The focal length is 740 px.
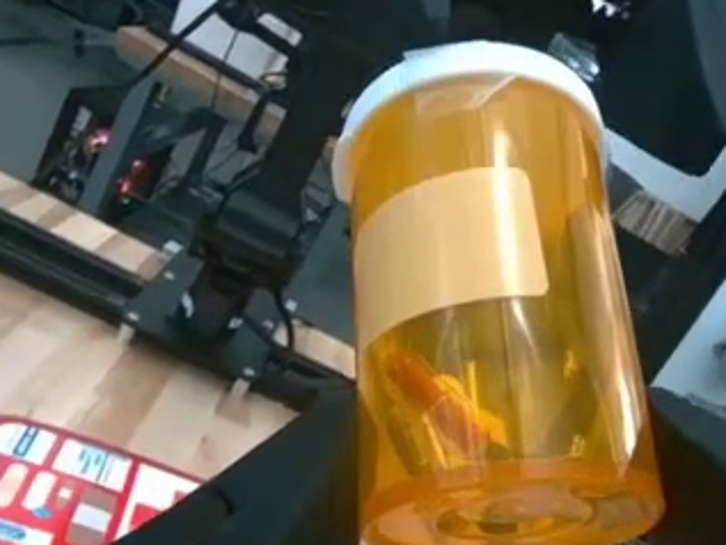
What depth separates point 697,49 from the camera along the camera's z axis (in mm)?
135

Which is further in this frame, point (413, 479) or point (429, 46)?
point (429, 46)

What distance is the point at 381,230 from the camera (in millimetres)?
106

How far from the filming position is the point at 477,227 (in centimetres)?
9.8

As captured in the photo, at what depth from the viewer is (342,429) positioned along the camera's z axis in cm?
9.0

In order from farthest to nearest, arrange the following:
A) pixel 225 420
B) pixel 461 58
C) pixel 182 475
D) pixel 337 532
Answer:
pixel 225 420 > pixel 182 475 > pixel 461 58 > pixel 337 532

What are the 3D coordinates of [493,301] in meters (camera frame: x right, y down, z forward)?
(0.017, 0.004, 0.092)

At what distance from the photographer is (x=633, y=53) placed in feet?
0.538

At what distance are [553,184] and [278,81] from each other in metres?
1.913

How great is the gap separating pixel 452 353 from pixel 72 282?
2.074 ft

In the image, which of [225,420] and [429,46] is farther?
[225,420]

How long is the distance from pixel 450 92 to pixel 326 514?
6.2 centimetres

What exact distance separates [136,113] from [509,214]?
6.739ft

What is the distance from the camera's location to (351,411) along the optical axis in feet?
0.314

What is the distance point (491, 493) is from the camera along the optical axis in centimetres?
8.3

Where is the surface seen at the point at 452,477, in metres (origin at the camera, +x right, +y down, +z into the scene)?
(0.010, 0.023, 0.083)

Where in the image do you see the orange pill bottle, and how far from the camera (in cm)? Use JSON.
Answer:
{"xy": [491, 321], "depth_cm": 9.1}

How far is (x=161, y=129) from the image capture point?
2550 mm
